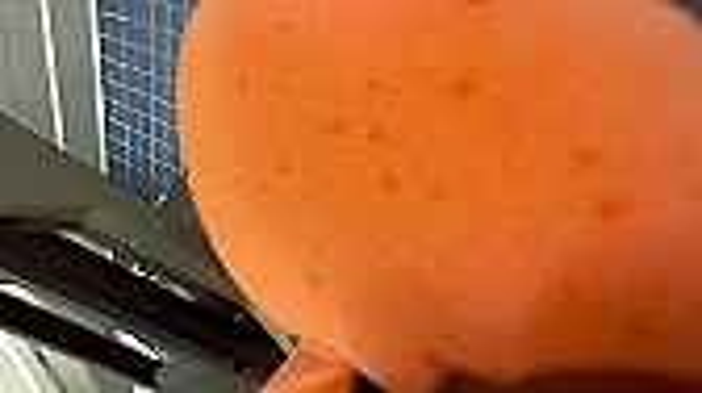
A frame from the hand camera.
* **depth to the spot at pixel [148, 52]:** 81.0 cm.
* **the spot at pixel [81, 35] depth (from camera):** 86.3 cm.
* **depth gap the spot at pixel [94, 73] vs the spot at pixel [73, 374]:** 40.5 cm.
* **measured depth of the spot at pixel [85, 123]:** 94.6 cm.
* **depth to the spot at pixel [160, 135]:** 87.1 cm.
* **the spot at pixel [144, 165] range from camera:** 93.7 cm.
